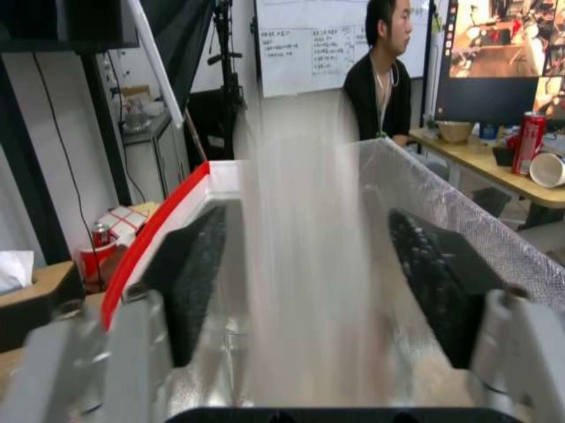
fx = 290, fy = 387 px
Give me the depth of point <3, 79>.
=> 63.8 centimetres
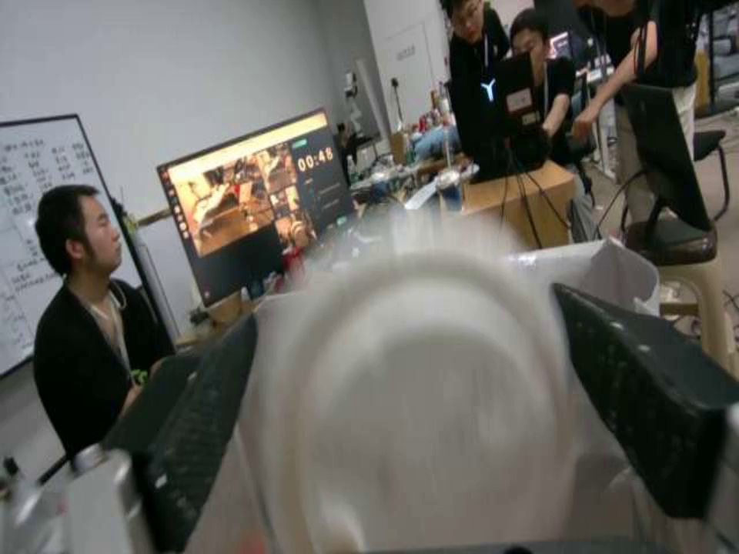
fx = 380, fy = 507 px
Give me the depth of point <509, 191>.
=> 158.7 centimetres
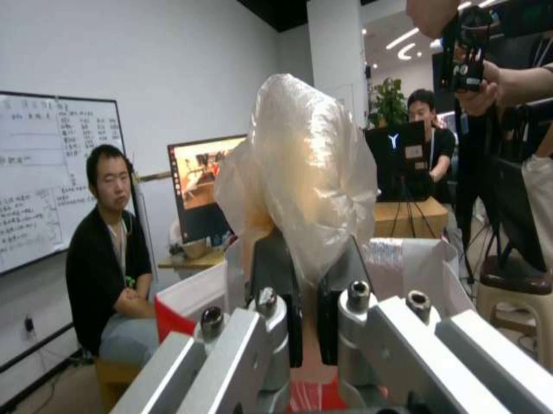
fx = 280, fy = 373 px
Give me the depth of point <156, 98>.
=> 318.1 centimetres
